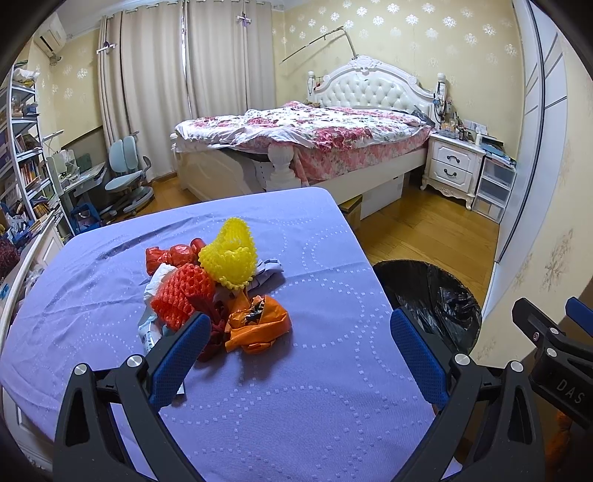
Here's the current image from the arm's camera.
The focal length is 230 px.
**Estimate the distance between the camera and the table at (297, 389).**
0.6 feet.

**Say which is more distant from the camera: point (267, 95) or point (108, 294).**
Point (267, 95).

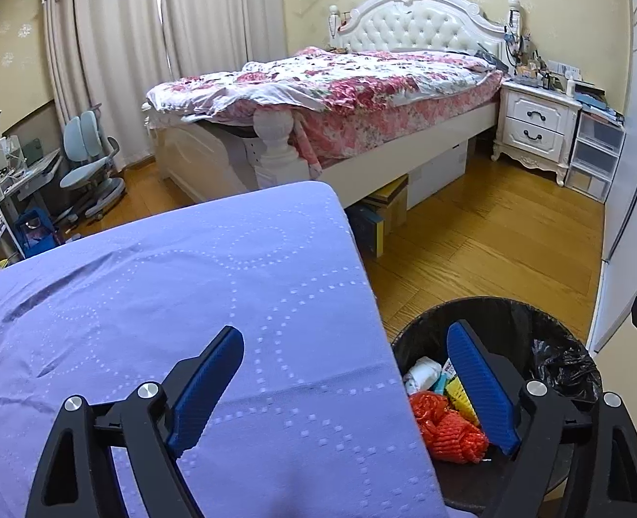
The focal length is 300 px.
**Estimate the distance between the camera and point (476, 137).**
5.9 feet.

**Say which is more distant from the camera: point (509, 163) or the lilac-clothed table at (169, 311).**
Point (509, 163).

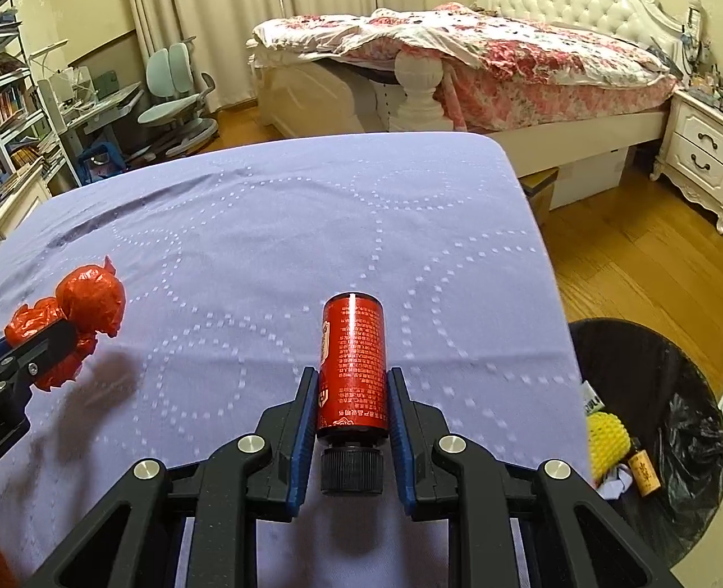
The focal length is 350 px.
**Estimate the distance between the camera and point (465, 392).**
0.5 feet.

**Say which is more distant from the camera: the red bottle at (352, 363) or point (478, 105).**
Point (478, 105).

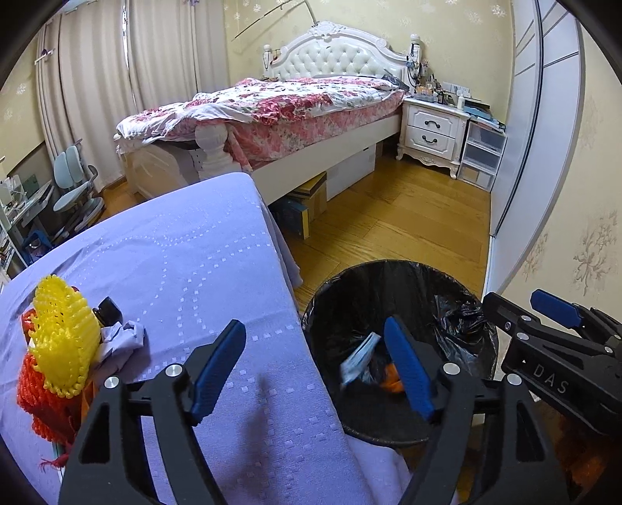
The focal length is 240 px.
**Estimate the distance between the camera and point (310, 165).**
3.3 feet.

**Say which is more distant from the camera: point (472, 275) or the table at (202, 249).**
Point (472, 275).

